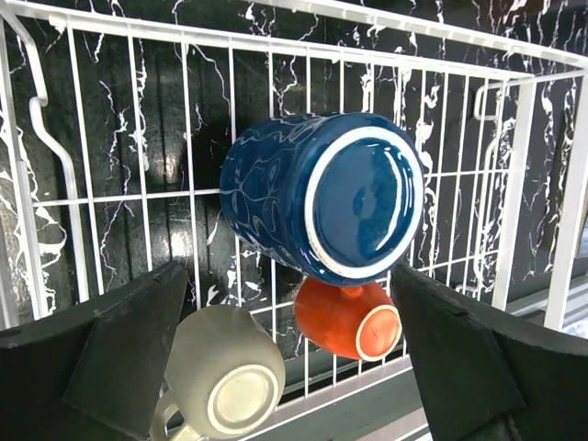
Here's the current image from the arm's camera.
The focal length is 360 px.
State whether the gripper appears to the left or right of the orange cup in the photo. left
Quick one: left or right to line the gripper up with the beige mug near <225, 371>? left
to line up with the dark blue mug near <323, 192>, should the gripper go left or right? right
